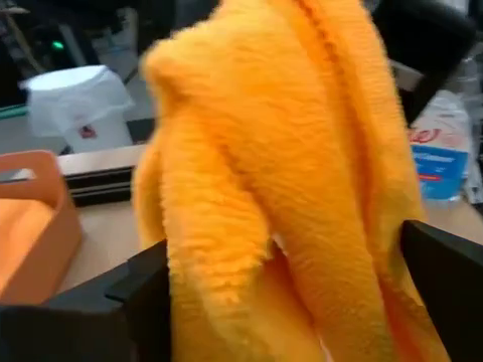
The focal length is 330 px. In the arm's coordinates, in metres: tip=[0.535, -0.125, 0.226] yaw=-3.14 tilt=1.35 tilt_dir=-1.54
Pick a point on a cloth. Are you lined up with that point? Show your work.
Cloth: at (285, 181)
Where the gripper would land if lowered straight down: (307, 241)
Error right in the picture ≈ -0.004 m
Error up in the picture ≈ -0.017 m, ignoring height (the point only appears above the landing spot because of the viewpoint)
Picture right, in the arm's axes = (cos(yaw), sin(yaw)) = (cos(-3.14), sin(-3.14)) = (-1.000, -0.002)
Picture up, in the arm's axes = (-sin(yaw), cos(yaw)) = (0.002, -1.000)
Move = error right · picture right + error up · picture up = -0.004 · (-1.000, -0.002) + (-0.017) · (0.002, -1.000) = (0.004, 0.017) m
New position = tip + move = (0.535, -0.125) + (0.004, 0.017) = (0.539, -0.108) m
Distance to move = √(0.004² + 0.017²) = 0.017 m
Lined up (within 0.02 m)? 0.017 < 0.02, so yes
